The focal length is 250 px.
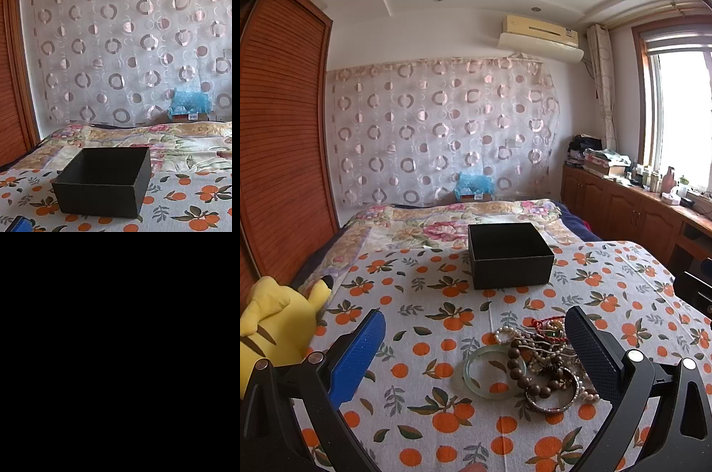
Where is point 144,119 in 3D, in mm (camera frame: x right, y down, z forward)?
(260, 30, 2274)

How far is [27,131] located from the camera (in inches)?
59.53

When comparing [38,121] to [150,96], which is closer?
[150,96]

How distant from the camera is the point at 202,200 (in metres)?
0.345

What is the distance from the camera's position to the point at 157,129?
1.511m

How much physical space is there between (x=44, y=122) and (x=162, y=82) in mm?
1244

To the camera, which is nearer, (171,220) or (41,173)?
(171,220)

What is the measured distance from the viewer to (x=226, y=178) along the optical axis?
15.34 inches

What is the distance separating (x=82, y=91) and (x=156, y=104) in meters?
0.691

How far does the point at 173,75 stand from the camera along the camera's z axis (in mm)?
2138

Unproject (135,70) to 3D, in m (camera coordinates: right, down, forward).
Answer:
(0.165, -0.404, 2.180)

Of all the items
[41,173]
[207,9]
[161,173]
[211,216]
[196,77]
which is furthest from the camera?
[196,77]

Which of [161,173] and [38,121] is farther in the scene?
[38,121]

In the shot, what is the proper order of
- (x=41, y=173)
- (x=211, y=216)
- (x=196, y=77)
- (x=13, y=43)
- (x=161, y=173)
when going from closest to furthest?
(x=211, y=216) < (x=161, y=173) < (x=41, y=173) < (x=13, y=43) < (x=196, y=77)

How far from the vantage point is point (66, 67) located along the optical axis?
2309mm

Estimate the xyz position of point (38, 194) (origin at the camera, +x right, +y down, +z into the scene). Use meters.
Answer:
(-0.146, 0.142, 0.434)

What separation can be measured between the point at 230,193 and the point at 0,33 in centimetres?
138.7

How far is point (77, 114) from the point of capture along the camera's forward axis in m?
2.407

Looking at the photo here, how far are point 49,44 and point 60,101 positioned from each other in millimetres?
559

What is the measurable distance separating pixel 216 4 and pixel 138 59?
2.767ft

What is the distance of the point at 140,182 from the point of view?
34.9 cm

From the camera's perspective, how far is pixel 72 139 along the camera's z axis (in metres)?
1.493

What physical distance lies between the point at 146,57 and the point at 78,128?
932 millimetres
